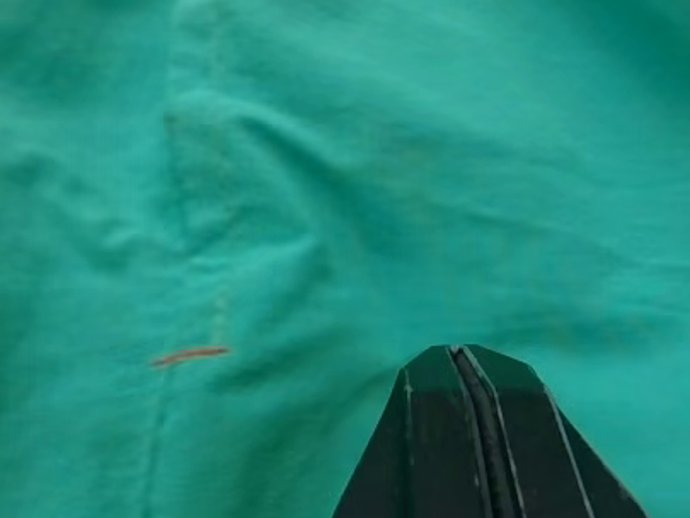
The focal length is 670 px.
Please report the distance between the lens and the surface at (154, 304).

90 millimeters

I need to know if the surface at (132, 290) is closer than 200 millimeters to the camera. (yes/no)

yes

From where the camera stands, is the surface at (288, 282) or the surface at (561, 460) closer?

the surface at (561, 460)

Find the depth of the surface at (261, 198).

96 millimeters

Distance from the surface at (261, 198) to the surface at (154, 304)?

21 millimeters

